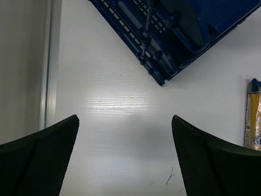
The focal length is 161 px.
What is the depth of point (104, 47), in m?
0.38
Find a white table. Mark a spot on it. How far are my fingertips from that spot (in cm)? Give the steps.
Where the fingertips would meet: at (123, 117), depth ≈ 14.9 cm
White table: at (110, 134), depth ≈ 36.6 cm
Ahead = object depth - fingertip depth = 36.6 - 14.9 = 21.7 cm
Right of the fingertips ≈ -4.0 cm
Down from the fingertips ≈ 6.4 cm
Distance = √(ahead² + right² + down²) = √(21.7² + (-4.0)² + 6.4²) = 23.0 cm
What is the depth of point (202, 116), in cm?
36.4
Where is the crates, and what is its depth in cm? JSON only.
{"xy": [220, 16], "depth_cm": 14.9}
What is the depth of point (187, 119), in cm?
36.5
